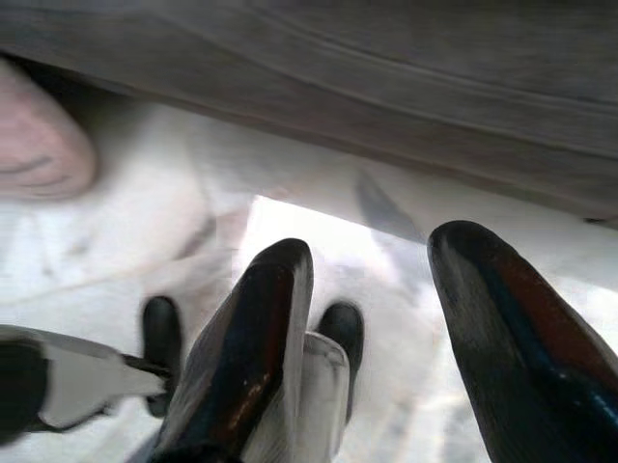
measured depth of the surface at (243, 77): 0.327 meters
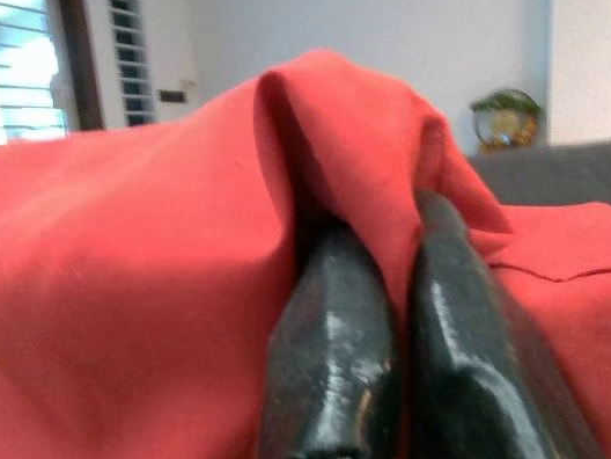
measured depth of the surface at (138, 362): 0.082 meters
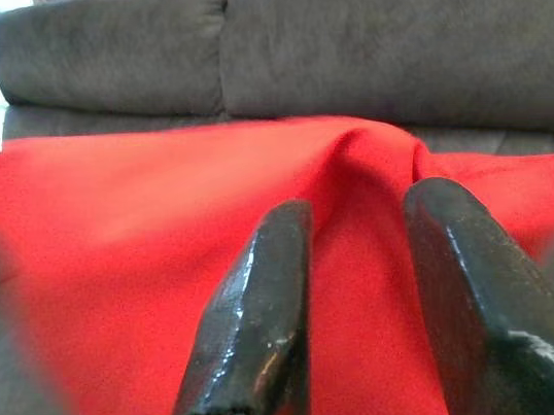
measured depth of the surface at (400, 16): 0.427 meters
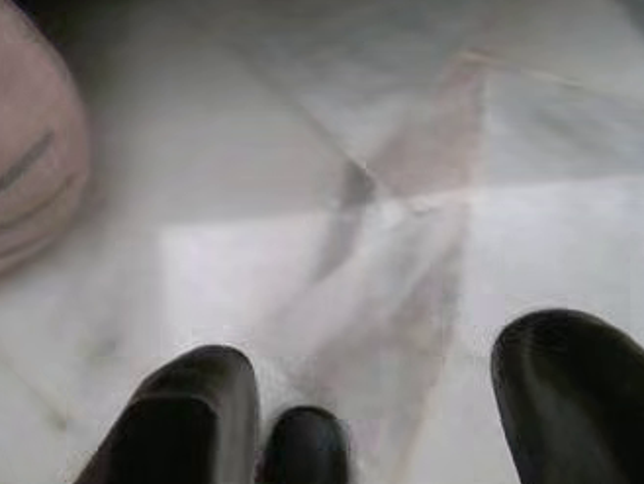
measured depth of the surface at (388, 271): 0.633 meters
